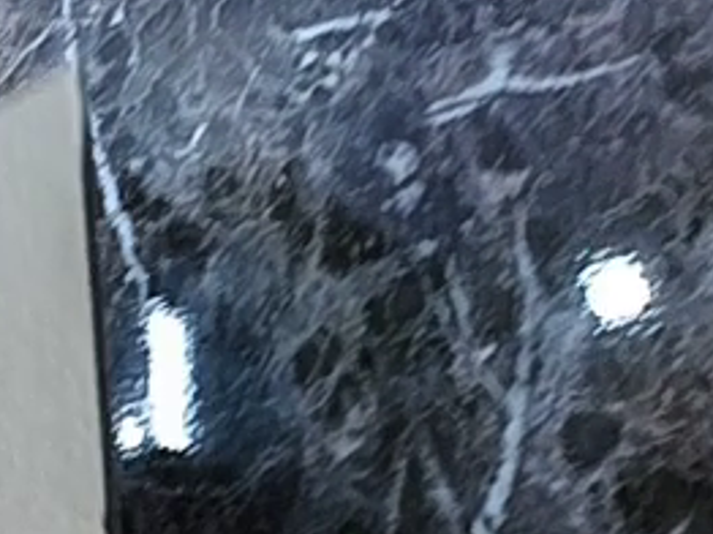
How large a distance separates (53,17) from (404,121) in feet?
0.66

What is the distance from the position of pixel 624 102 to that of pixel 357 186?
8.9cm

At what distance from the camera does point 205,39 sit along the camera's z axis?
36.3cm

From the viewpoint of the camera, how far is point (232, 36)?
1.170 ft

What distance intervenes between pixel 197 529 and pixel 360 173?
0.405 ft

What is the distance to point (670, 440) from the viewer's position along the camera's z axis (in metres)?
0.23

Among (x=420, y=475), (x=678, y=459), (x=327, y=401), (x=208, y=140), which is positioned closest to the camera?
(x=678, y=459)

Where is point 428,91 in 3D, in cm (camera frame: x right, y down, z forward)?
(2.4, -5.8, 30.8)

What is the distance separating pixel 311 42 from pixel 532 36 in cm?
8.3

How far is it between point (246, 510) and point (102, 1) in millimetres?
254

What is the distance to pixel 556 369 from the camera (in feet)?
0.81

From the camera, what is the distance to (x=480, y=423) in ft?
0.81

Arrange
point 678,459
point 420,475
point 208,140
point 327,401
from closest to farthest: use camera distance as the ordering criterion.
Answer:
point 678,459 → point 420,475 → point 327,401 → point 208,140

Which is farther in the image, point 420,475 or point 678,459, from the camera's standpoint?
point 420,475

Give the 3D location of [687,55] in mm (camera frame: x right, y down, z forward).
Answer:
(105, -67, 278)

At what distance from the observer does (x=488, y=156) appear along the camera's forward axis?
287mm

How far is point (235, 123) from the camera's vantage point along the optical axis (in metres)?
0.33

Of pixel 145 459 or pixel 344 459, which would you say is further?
pixel 145 459

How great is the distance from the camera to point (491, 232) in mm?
274

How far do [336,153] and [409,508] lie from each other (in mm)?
123

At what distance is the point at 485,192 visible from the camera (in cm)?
28.1

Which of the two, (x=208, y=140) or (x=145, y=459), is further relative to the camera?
(x=208, y=140)

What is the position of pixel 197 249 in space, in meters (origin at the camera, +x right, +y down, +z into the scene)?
(-0.054, -0.006, 0.311)
